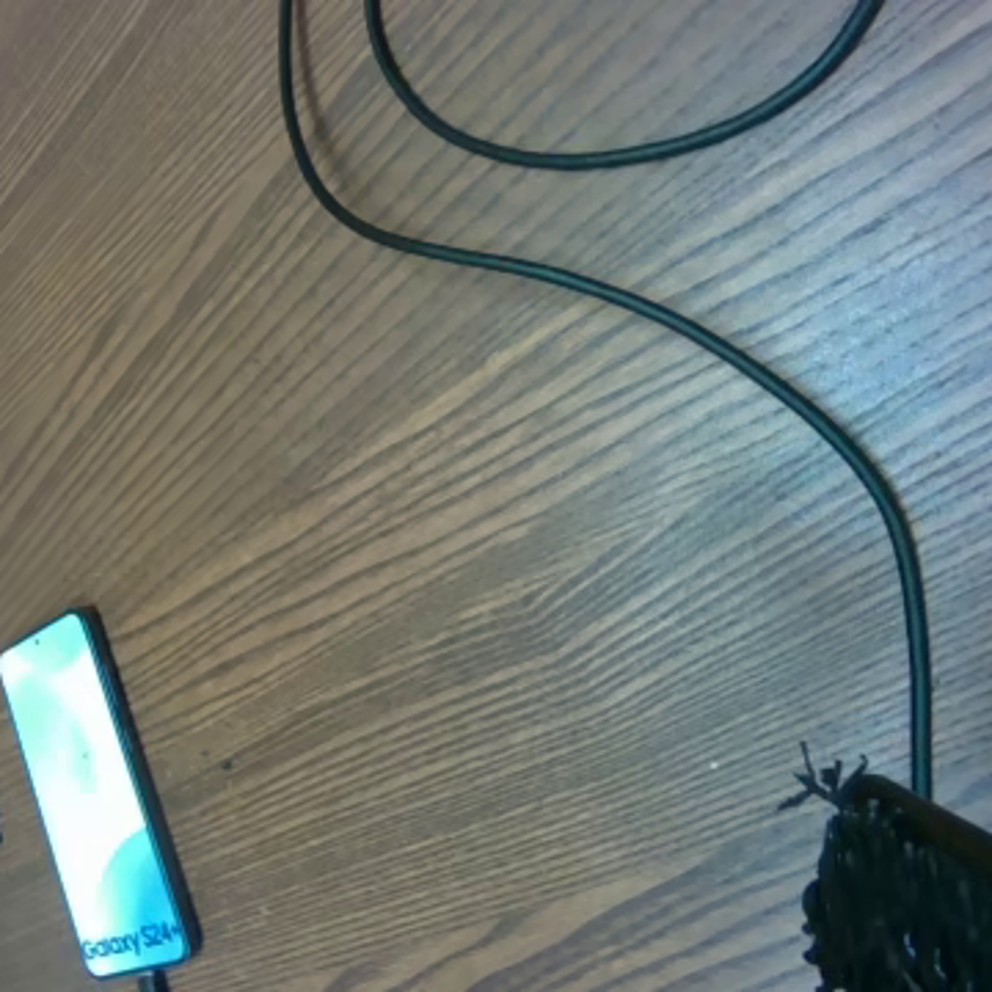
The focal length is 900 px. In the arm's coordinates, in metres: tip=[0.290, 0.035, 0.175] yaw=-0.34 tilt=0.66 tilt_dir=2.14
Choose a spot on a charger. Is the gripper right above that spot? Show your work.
Charger: pixel (635, 304)
Spot straight below the gripper: (746, 593)
Error right in the picture ≈ -0.033 m
Error up in the picture ≈ 0.085 m
Picture right, in the arm's axes = (cos(yaw), sin(yaw)) = (cos(-0.34), sin(-0.34)) = (0.943, -0.333)
Picture up, in the arm's axes = (-sin(yaw), cos(yaw)) = (0.333, 0.943)
Move = error right × picture right + error up × picture up = -0.033 × (0.943, -0.333) + 0.085 × (0.333, 0.943) = (-0.003, 0.091) m
New position = tip + move = (0.290, 0.035) + (-0.003, 0.091) = (0.287, 0.126) m
Length of the move = √((-0.003)² + 0.091²) = 0.091 m
Lined up (within 0.02 m)? 0.091 ≥ 0.02, so no
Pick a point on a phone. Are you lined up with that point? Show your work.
Phone: pixel (95, 800)
Spot straight below the gripper: (746, 593)
Error right in the picture ≈ -0.274 m
Error up in the picture ≈ -0.116 m
Picture right, in the arm's axes = (cos(yaw), sin(yaw)) = (cos(-0.34), sin(-0.34)) = (0.943, -0.333)
Picture up, in the arm's axes = (-sin(yaw), cos(yaw)) = (0.333, 0.943)
Move = error right × picture right + error up × picture up = -0.274 × (0.943, -0.333) + (-0.116) × (0.333, 0.943) = (-0.297, -0.018) m
New position = tip + move = (0.290, 0.035) + (-0.297, -0.018) = (-0.007, 0.017) m
Length of the move = √((-0.297)² + (-0.018)²) = 0.298 m
Lined up (within 0.02 m)? 0.298 ≥ 0.02, so no
